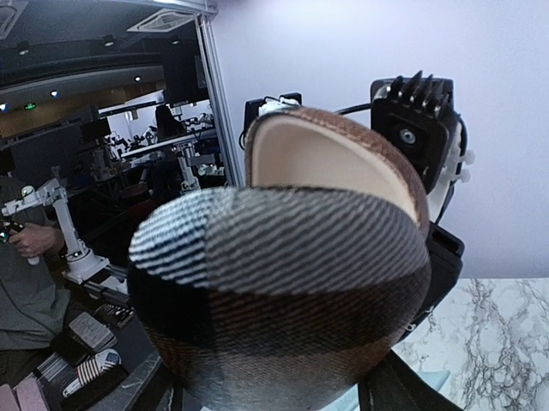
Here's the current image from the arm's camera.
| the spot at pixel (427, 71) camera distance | 52.2 cm. |
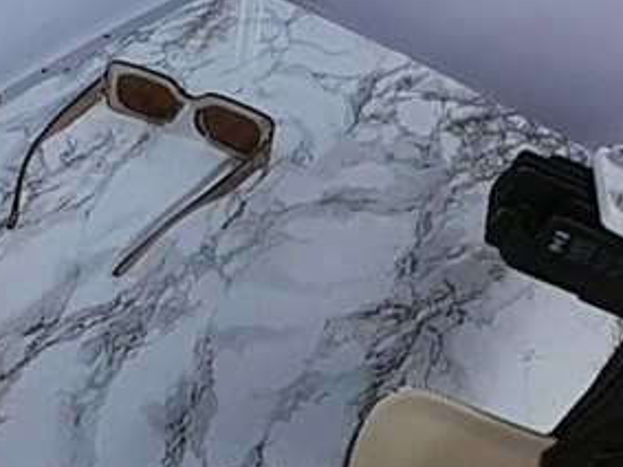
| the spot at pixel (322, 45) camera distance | 68.0 cm. |
